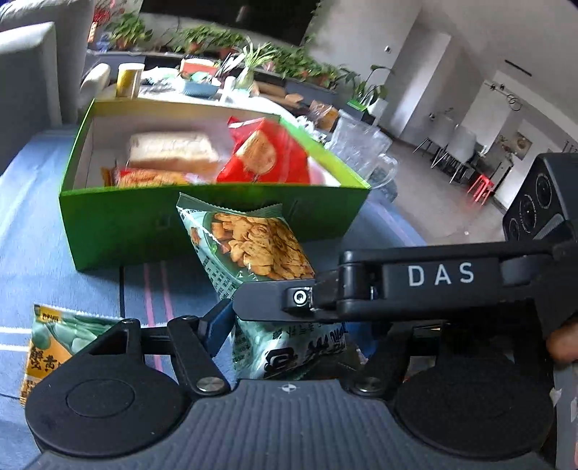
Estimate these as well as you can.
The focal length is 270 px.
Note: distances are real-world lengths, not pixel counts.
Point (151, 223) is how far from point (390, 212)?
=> I'd say 35.7cm.
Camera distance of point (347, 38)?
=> Approximately 237.3cm.
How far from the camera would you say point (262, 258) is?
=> 14.3cm.
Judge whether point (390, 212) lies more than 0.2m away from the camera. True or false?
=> true
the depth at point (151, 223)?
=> 16.5cm from the camera.
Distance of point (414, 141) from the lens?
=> About 420.1cm.
